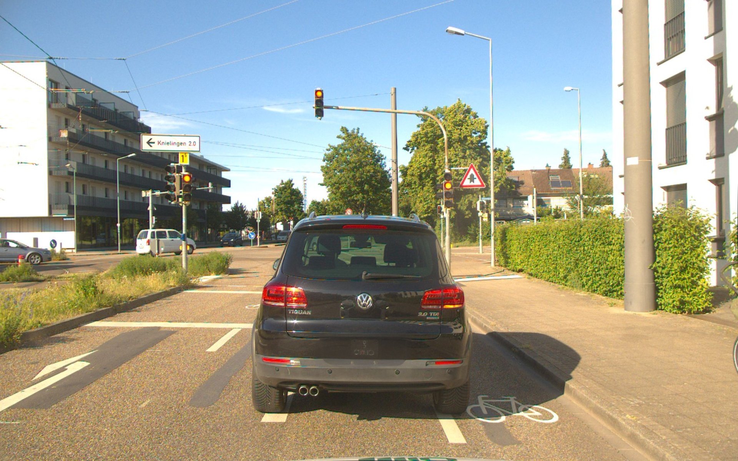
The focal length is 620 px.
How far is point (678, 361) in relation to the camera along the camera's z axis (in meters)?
6.76

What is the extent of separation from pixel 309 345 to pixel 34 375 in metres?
3.70

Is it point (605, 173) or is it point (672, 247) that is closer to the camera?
point (672, 247)

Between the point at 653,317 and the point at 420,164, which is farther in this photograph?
the point at 420,164

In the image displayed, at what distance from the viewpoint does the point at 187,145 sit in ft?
63.3

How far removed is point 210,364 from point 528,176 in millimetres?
72020

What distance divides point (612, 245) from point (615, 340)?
5.06 metres

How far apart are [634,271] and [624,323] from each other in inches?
68.1

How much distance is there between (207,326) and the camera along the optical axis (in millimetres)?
10002

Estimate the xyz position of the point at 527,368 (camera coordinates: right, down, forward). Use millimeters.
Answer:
(1806, 1599, 7326)

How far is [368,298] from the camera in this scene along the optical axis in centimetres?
459

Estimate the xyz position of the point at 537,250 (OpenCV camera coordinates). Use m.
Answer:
(4.68, 0.65, 17.90)

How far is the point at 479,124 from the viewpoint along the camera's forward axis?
49.7m

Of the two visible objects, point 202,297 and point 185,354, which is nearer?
point 185,354

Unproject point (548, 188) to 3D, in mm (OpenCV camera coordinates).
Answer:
(20269, -4234, 72376)

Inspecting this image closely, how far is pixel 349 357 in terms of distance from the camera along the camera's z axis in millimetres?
4622

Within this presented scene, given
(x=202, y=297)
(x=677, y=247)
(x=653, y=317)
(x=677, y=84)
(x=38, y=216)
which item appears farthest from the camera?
(x=38, y=216)

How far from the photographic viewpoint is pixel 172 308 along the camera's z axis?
12.1 meters

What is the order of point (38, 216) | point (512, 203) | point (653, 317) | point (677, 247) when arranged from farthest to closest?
point (512, 203)
point (38, 216)
point (677, 247)
point (653, 317)

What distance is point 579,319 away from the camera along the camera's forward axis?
393 inches

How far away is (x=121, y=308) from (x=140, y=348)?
3995 mm

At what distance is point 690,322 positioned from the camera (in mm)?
9343

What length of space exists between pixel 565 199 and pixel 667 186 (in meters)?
56.3
